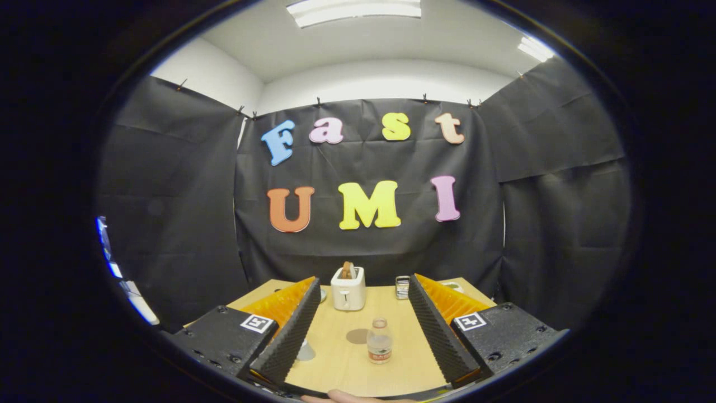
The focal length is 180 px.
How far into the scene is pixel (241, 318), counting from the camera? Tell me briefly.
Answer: Roughly 6.1 centimeters.
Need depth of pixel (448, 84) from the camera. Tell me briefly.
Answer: Close to 116.0 centimeters.
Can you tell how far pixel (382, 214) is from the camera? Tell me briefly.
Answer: 103.4 centimeters from the camera.
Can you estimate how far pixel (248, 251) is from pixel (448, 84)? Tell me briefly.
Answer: Best guess: 227.7 centimeters.
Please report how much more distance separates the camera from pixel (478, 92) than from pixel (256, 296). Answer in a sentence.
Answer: Pixel (478, 92) sits 40.8 centimeters further back.
